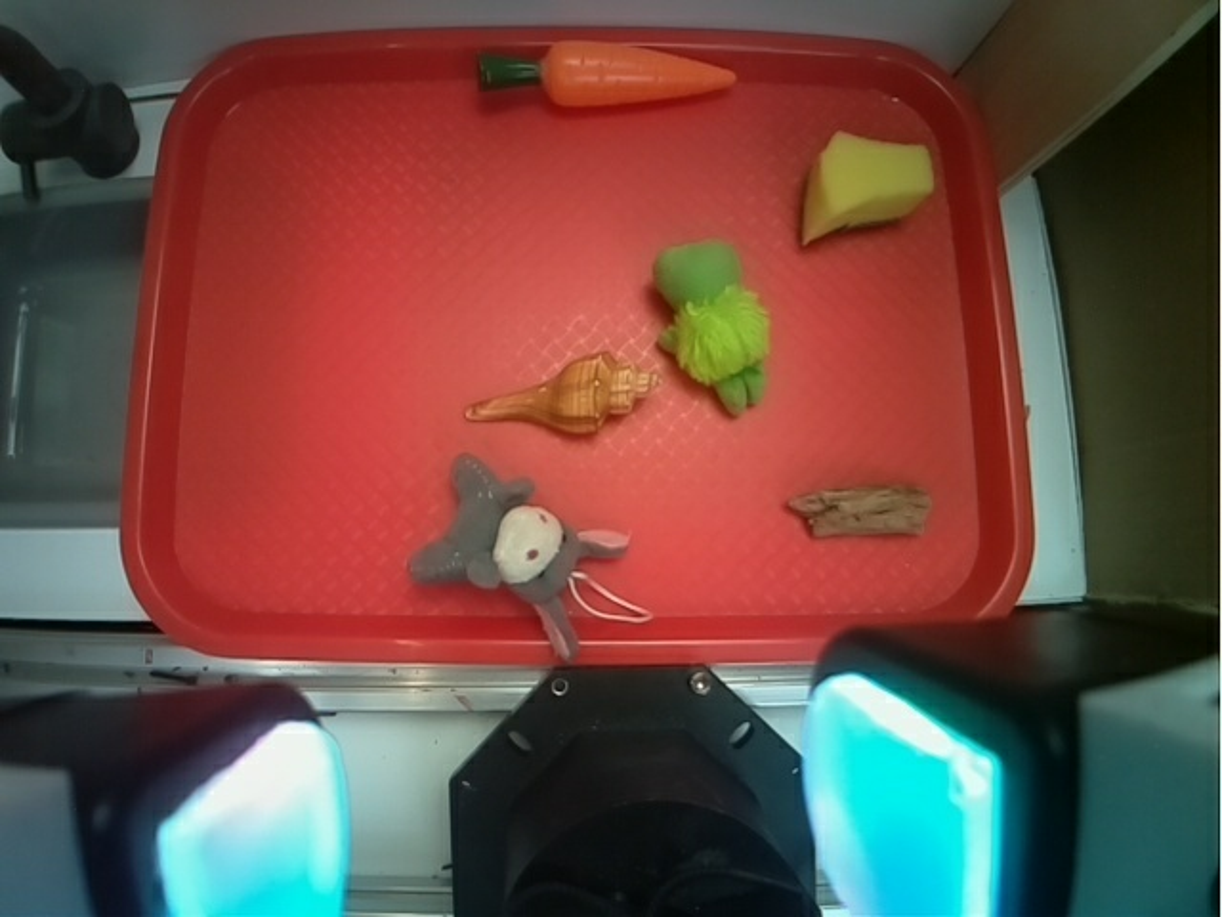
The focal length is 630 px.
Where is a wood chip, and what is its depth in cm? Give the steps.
Location: (863, 509)
Edges: (795, 513), (929, 510)
Apparent size = √((929 - 795)² + (513 - 510)²) = 134 px
True size ≈ 6.1 cm
Depth = focal length · true size / apparent size = 630 · 6.1 / 134 = 28.7 cm
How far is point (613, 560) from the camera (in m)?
0.288
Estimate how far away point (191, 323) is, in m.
0.297
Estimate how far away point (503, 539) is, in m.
0.250
